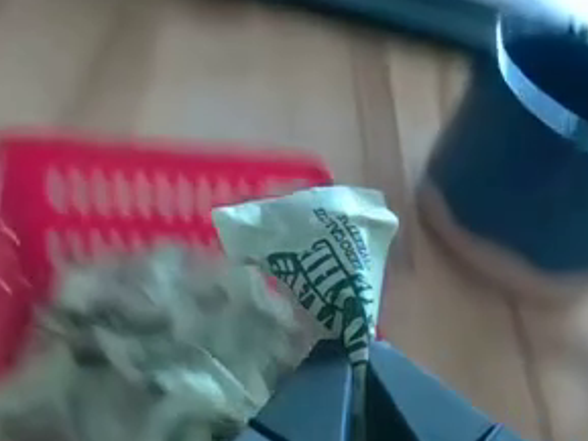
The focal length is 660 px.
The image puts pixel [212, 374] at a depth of 15.7 centimetres.
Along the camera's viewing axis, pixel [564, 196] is 25.8 centimetres out.
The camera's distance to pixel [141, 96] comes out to 33.2 centimetres.
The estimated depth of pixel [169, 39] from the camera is 37.5 centimetres.
